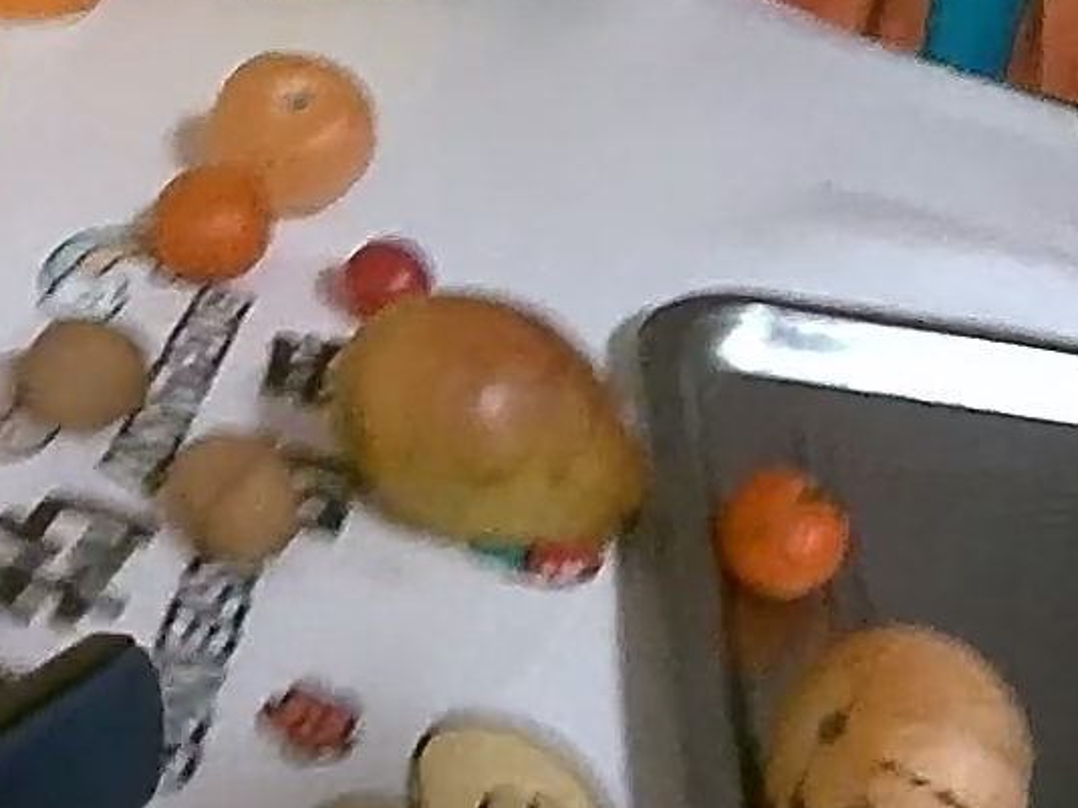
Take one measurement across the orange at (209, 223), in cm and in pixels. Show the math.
True size ≈ 3.3 cm
Edges: (148, 223), (271, 223)
Size in pixels = 271 − 148 = 123 px
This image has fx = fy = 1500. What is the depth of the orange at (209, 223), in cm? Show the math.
Depth = focal length × true size / size in pixels = 1500 × 3.3 / 123 = 40.2 cm
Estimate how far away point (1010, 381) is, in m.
0.438
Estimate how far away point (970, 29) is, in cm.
101.3
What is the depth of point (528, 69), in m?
0.574
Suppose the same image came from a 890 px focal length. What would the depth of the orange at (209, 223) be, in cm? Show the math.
Depth = focal length × true size / size in pixels = 890 × 3.3 / 123 = 23.9 cm
